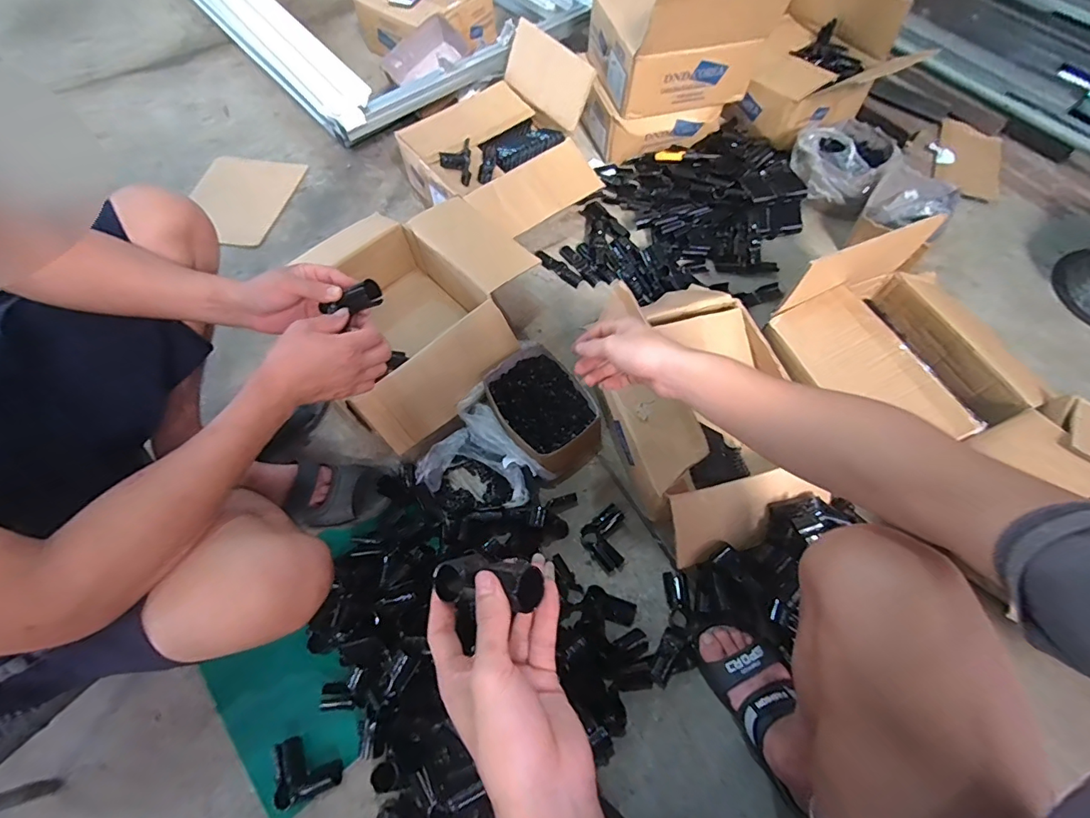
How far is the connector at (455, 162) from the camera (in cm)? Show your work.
Edge pixels: (466, 138), (466, 187)
True size ~ 10.8 cm
Apparent size = 187 - 138 = 49 px
Focal length ~ 480 px
Depth = focal length * true size / apparent size = 480 * 10.8 / 49 = 105.8 cm
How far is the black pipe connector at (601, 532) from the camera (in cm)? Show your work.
Edge pixels: (610, 503), (610, 573)
True size ~ 11.6 cm
Apparent size = 573 - 503 = 70 px
Depth = focal length * true size / apparent size = 480 * 11.6 / 70 = 79.5 cm
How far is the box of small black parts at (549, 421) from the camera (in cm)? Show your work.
Edge pixels: (501, 362), (591, 460)
True size ~ 24.4 cm
Apparent size = sqrt((591 - 501)**2 + (460 - 362)**2) = 133 px
Depth = focal length * true size / apparent size = 480 * 24.4 / 133 = 88.1 cm
